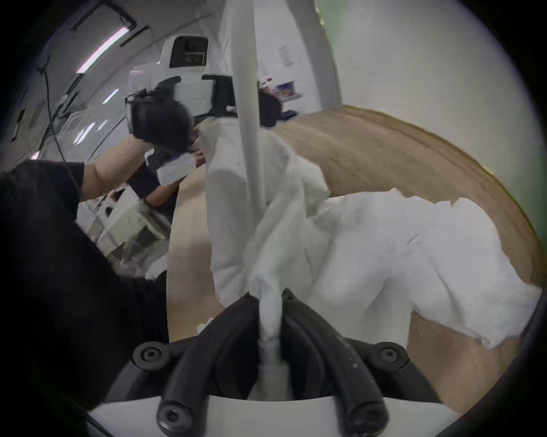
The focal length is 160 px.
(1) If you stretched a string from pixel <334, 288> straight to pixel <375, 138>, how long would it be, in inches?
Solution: Close to 13.8 inches.
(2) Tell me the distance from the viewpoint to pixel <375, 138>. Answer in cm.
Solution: That's 29.9 centimeters.
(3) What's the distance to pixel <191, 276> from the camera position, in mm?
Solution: It's 225 millimeters away.
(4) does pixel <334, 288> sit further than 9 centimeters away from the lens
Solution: yes
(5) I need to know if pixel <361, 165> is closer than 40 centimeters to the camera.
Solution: yes
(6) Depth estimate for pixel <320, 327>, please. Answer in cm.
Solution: 6.1 centimeters.
